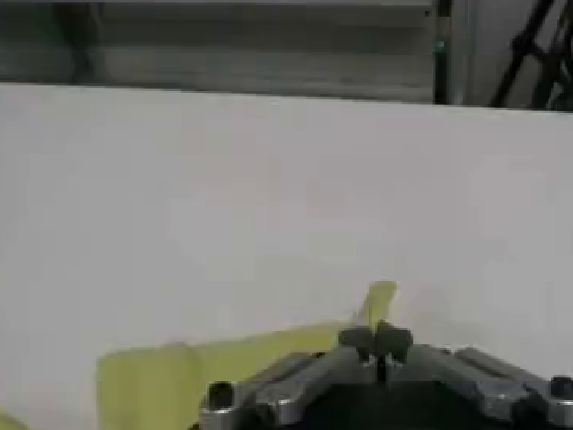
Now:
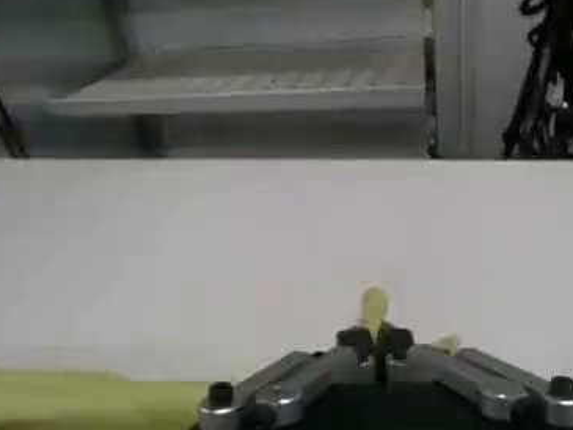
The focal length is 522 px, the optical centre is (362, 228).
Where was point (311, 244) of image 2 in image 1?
[279, 275]
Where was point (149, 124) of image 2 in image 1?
[76, 12]
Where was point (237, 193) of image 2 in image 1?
[158, 156]
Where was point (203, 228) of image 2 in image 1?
[93, 227]
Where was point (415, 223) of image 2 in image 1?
[459, 238]
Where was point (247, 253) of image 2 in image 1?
[164, 290]
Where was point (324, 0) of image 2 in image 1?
out of view
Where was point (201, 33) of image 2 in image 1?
out of view
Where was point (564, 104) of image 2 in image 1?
out of view
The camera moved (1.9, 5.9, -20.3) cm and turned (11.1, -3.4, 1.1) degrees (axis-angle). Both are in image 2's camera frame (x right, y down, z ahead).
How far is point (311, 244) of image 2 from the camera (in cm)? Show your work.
Match in image 1: (279, 275)
Lens distortion: small
With the camera's turn undone = (279, 275) rotated by (-11.1, 3.4, -1.1) degrees = (310, 381)
Shift in y = 381 - 244 = 137 px
Pixels from centre = 381 - 228 = 153 px
Depth = (focal length · move down - pixels from centre · move ahead) / shift = (522 · 5.9 - 153 · (-20.3)) / 137 = (3079.8 - (-3105.9)) / 137 = 6185.7 / 137 = 45.2 cm
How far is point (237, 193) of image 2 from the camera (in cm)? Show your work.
Match in image 1: (158, 156)
Lens distortion: small
With the camera's turn undone = (158, 156) rotated by (-11.1, 3.4, -1.1) degrees = (194, 262)
Shift in y = 262 - 193 = 69 px
Pixels from centre = 262 - 228 = 34 px
Depth = (focal length · move down - pixels from centre · move ahead) / shift = (522 · 5.9 - 34 · (-20.3)) / 69 = (3079.8 - (-690.2)) / 69 = 3770 / 69 = 54.6 cm
